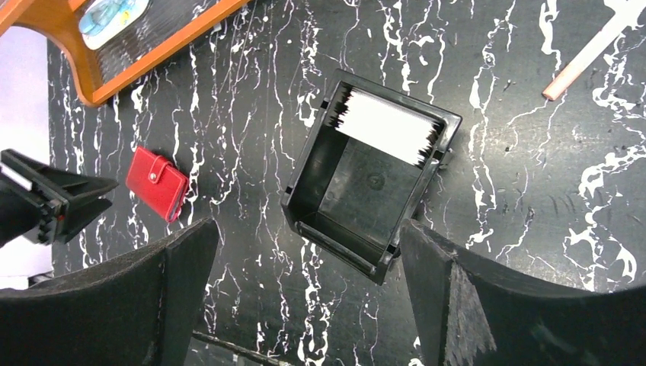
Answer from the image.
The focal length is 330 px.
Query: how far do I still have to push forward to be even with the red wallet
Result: Approximately 0.241 metres.
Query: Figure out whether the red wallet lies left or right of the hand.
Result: Left.
